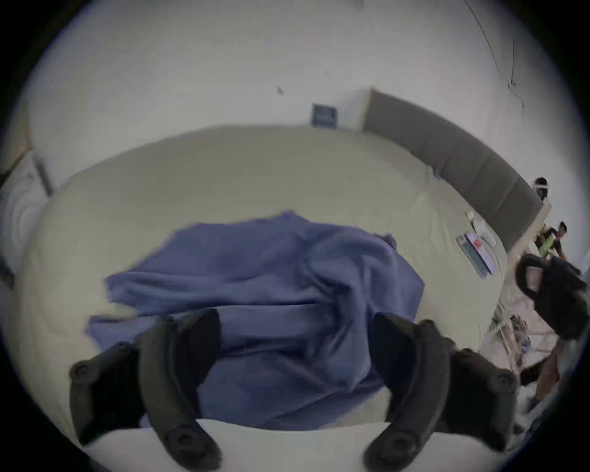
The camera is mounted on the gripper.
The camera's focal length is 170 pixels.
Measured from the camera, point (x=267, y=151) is 48.6 centimetres away.
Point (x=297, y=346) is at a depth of 15.0 centimetres.
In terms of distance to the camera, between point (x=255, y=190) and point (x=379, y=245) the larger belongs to point (x=255, y=190).
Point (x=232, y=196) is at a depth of 31.4 centimetres.
